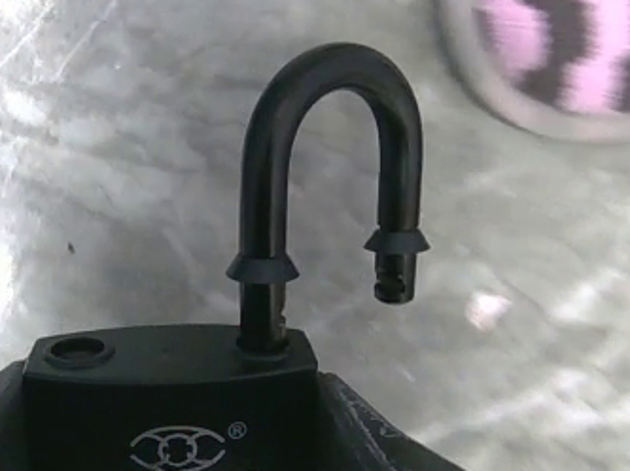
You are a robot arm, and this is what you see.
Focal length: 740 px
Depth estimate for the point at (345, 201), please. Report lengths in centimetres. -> 18.5 cm
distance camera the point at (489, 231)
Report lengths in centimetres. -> 19.6 cm
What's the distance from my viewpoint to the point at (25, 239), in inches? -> 6.6 in
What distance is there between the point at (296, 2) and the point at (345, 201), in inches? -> 1.9 in
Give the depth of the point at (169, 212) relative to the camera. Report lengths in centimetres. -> 17.5 cm
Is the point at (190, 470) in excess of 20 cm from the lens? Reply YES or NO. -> NO
